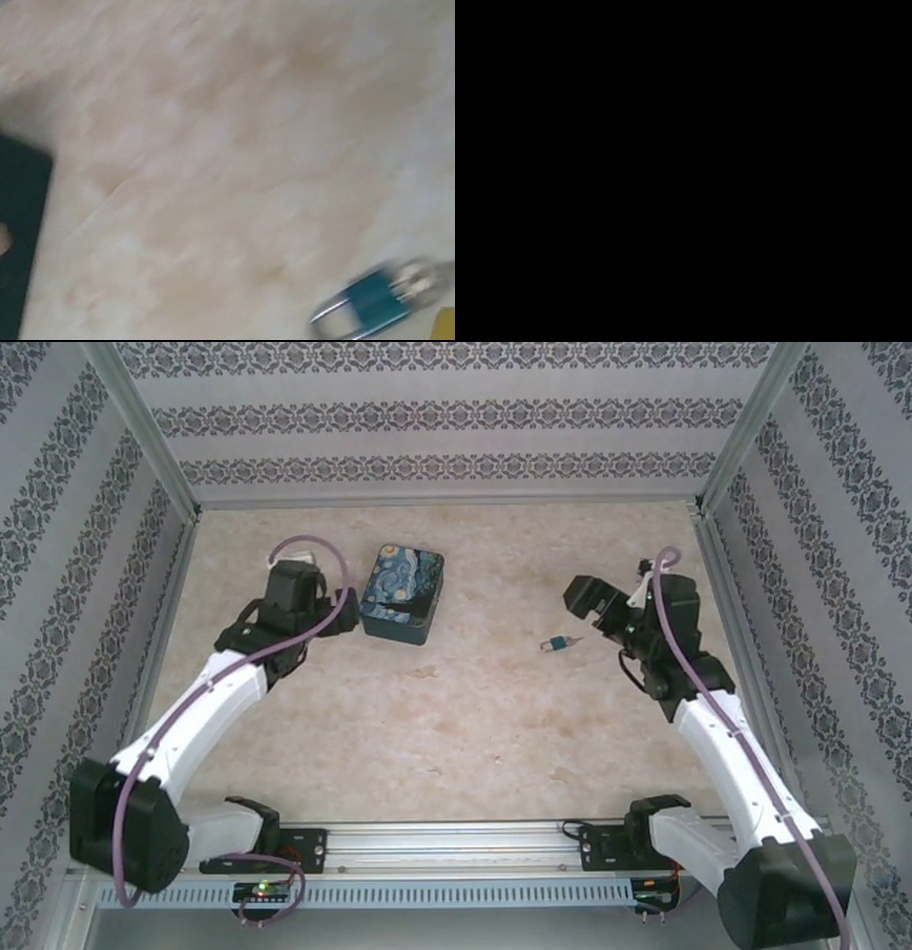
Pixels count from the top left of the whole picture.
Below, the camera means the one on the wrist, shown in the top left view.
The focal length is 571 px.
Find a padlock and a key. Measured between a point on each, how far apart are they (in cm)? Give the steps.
Padlock: pixel (376, 303), depth ≈ 26.7 cm
Key: pixel (449, 268), depth ≈ 26.2 cm
Offset in the image plane ≈ 3.7 cm
Depth offset = 26.7 − 26.2 = 0.5 cm
Straight-line distance = √(offset in the image plane² + depth offset²) = √(3.7² + 0.5²) = 3.7 cm
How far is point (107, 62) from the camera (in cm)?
46.9
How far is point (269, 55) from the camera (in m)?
0.371
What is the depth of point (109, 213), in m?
0.404
